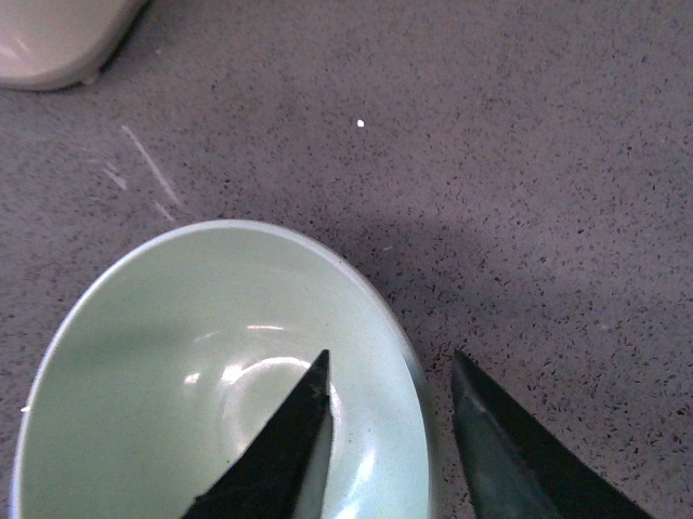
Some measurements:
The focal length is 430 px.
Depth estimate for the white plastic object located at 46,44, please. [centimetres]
21.4
